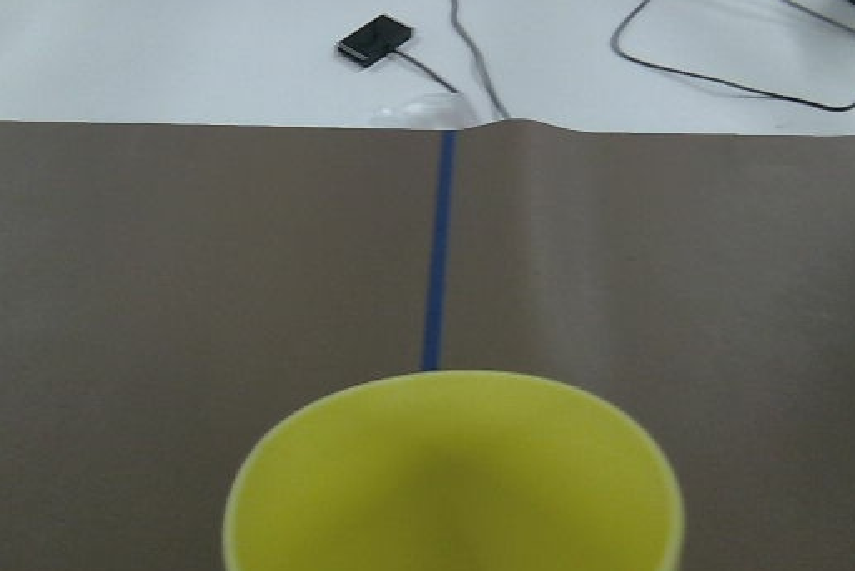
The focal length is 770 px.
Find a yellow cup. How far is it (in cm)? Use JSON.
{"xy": [351, 498], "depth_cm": 15.6}
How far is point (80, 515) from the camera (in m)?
0.40
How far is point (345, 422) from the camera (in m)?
0.16
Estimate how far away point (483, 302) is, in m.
0.47
